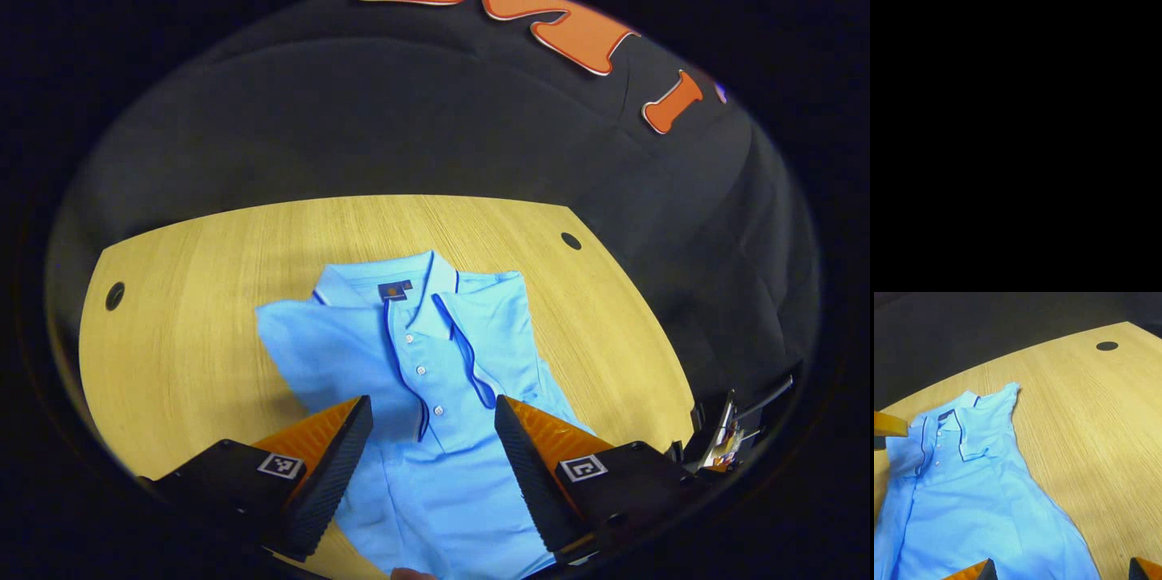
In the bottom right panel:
Which is nearer to the camera, would you say: the spot at pixel (964, 521) or the spot at pixel (1012, 373)? Reply in plain English.
The spot at pixel (964, 521) is nearer.

distance from camera to the spot at pixel (997, 553)? Reply in plain English.
Roughly 26.0 centimeters.

Is the camera closer to the spot at pixel (892, 328) than to the spot at pixel (1120, 502)? True or false?
False.

Which is the far one, the spot at pixel (1109, 388) or the spot at pixel (1019, 535)? Reply in plain English.
The farther one is the spot at pixel (1109, 388).

How far are the spot at pixel (1012, 373) and the spot at pixel (892, 328) from each other? Reply in plain English.
33.4 centimeters or so.

Estimate, in the real 3D scene, the distance from the spot at pixel (997, 553) to the spot at pixel (1120, 502). Reply in plain English.
Looks like 15.4 centimeters.

